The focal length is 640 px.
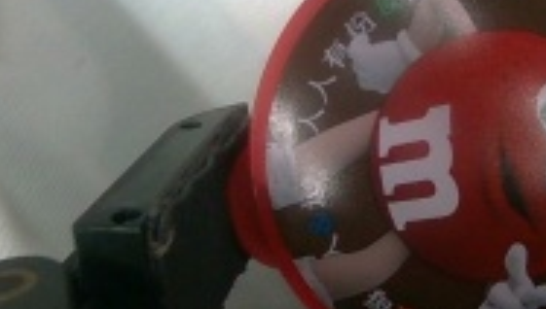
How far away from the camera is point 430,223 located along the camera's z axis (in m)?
0.08

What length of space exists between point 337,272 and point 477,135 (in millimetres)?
26

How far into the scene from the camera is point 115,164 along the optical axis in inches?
6.26

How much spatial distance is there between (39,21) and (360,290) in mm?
108

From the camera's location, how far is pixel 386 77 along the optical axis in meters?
0.08

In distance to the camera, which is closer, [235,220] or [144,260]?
[144,260]

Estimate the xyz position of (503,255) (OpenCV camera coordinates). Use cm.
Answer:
(3.1, 1.4, 8.4)

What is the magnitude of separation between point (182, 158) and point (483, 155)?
0.129 feet

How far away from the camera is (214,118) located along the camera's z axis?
0.10 metres

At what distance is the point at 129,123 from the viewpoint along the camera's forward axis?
0.522 feet

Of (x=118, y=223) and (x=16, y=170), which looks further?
(x=16, y=170)

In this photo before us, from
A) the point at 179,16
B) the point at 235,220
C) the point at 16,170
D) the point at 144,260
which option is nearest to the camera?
the point at 144,260

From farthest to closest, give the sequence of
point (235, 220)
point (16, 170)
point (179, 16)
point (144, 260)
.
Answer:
point (179, 16), point (16, 170), point (235, 220), point (144, 260)

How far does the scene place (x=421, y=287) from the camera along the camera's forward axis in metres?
0.09

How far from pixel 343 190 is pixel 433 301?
20mm

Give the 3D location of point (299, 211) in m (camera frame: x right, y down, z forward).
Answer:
(0.004, 0.008, 0.086)

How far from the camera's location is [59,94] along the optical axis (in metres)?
0.16

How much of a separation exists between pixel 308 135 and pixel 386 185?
0.01 meters

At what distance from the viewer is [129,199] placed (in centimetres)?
7.7

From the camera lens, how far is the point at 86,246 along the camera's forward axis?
0.236 feet

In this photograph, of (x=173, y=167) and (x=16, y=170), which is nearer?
(x=173, y=167)

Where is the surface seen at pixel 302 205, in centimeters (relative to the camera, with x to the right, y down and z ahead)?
(0.4, 0.7, 8.6)
